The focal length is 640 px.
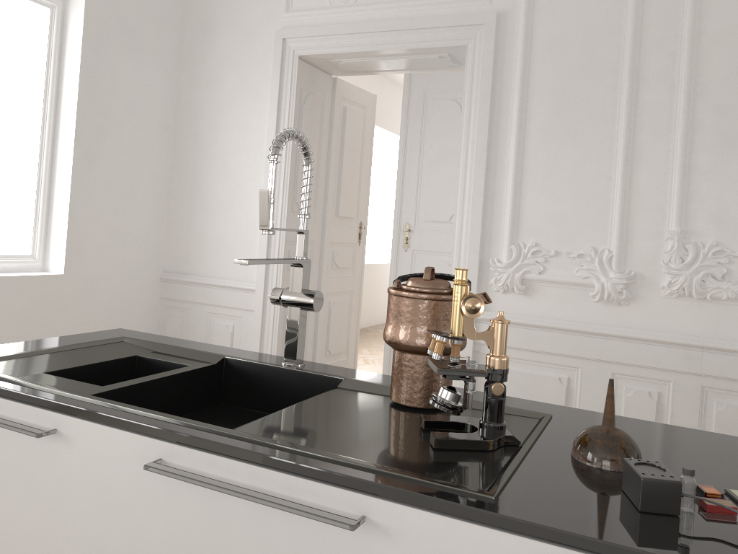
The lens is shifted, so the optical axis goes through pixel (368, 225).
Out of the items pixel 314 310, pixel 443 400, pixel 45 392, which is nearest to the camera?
pixel 443 400

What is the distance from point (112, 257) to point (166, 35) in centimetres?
167

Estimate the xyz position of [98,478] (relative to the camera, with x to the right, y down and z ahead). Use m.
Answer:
(-0.46, 0.43, 1.09)

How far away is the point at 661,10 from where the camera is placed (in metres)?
3.45

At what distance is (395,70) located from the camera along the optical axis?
466cm

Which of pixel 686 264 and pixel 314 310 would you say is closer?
pixel 314 310

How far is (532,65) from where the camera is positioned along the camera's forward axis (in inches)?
147

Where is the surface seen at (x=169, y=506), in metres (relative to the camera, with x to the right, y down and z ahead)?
(-0.32, 0.45, 1.03)

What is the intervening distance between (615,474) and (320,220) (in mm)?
4022

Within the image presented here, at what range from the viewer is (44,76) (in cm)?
403

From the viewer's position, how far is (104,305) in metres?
4.34

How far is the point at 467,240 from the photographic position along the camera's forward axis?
3.83 meters

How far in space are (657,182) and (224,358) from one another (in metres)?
2.70

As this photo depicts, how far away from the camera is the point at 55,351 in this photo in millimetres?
1546

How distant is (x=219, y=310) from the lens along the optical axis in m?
4.59

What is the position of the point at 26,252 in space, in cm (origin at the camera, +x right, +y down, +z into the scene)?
(-217, 17, 404)

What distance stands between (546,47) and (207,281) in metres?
2.78

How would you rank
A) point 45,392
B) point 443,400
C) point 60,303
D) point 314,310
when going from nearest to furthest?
point 443,400
point 45,392
point 314,310
point 60,303

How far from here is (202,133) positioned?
15.5 feet

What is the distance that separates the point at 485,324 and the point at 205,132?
248 cm

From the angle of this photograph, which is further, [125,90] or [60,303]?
[125,90]

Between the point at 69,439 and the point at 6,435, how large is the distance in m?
0.17

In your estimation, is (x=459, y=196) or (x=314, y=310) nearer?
(x=314, y=310)
